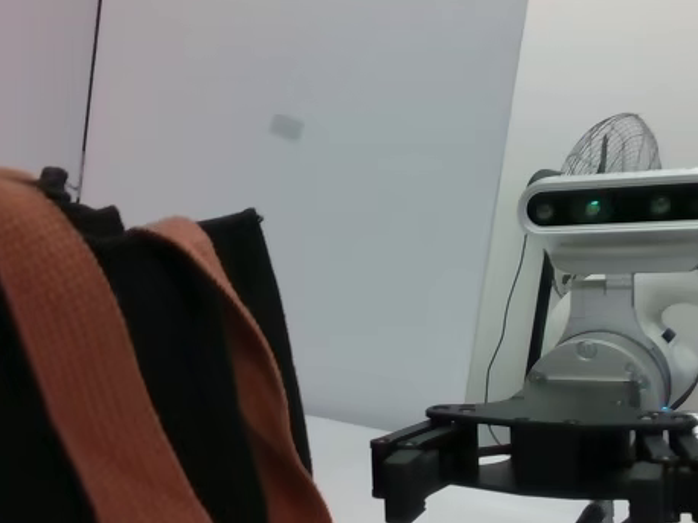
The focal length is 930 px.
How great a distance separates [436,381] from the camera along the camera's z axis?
35.16 inches

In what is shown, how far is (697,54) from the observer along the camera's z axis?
2057 mm

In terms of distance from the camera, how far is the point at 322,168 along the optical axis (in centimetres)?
88.1

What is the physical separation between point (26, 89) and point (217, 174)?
7.23 inches

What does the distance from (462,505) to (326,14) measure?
45.1 cm

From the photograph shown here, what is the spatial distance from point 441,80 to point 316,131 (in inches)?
4.95

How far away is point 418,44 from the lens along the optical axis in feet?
2.774

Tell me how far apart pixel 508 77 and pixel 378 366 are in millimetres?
298

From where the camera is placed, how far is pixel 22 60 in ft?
2.638

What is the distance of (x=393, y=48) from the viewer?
849 mm

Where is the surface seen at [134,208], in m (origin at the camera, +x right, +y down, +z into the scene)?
(-0.210, -0.052, 0.919)

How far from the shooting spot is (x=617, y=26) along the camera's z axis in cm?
207.2

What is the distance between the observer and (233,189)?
0.899m

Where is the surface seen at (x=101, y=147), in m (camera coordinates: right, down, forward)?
(-0.241, -0.111, 0.918)

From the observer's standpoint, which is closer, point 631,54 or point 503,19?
point 503,19

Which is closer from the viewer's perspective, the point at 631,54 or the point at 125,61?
the point at 125,61

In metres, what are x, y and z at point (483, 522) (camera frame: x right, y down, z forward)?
(0.099, 0.192, 0.677)

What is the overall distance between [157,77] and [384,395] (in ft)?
1.235

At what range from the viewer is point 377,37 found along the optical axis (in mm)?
849

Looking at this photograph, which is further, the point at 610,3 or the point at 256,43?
the point at 610,3

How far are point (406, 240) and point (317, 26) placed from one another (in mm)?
212
